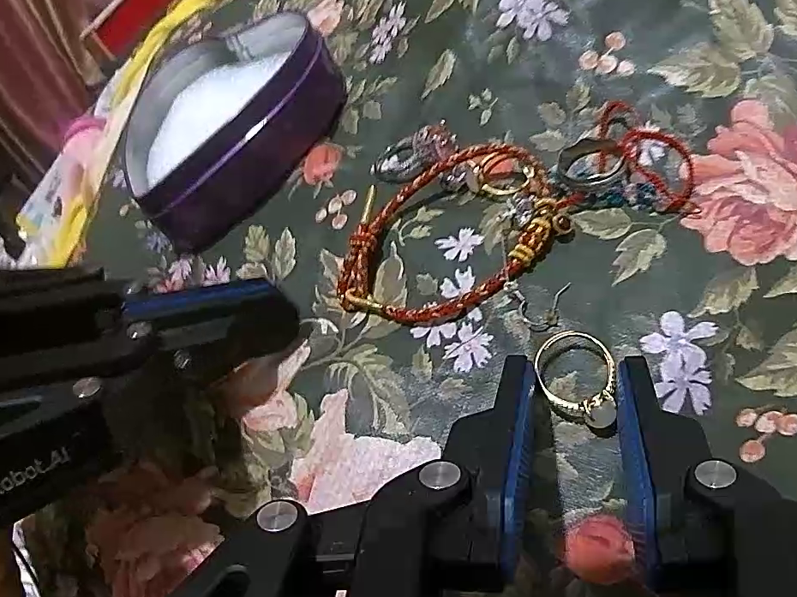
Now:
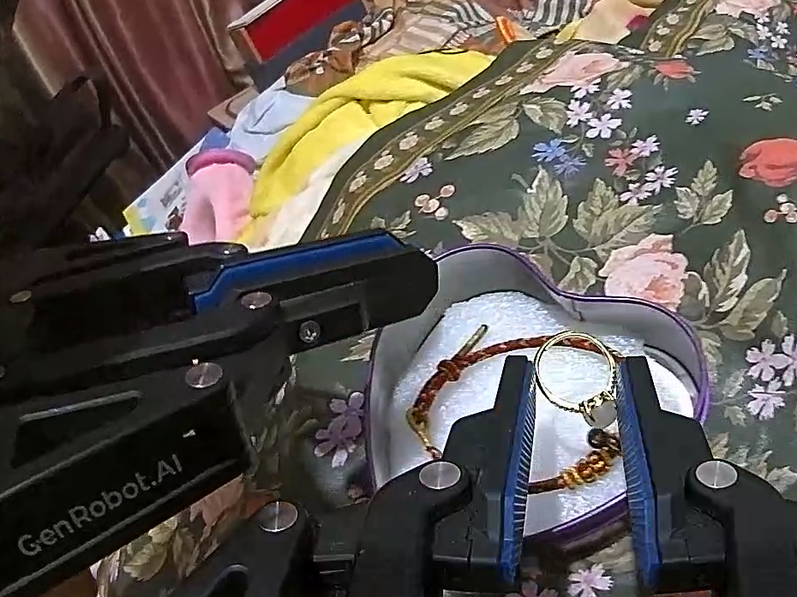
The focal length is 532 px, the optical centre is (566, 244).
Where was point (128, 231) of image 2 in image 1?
[22, 234]
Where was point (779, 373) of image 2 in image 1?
[388, 32]
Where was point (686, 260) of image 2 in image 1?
[342, 3]
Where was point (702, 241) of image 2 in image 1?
out of view
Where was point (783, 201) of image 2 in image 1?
out of view
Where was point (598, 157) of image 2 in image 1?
out of view
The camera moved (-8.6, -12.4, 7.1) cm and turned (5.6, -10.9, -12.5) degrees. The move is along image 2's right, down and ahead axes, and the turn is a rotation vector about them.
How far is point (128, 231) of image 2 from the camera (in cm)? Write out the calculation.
In image 1: (22, 234)
Lens distortion: too large to triangulate
Depth ≈ 63.5 cm
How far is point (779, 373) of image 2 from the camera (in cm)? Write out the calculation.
In image 1: (388, 32)
Lens distortion: too large to triangulate
Depth ≈ 15.9 cm
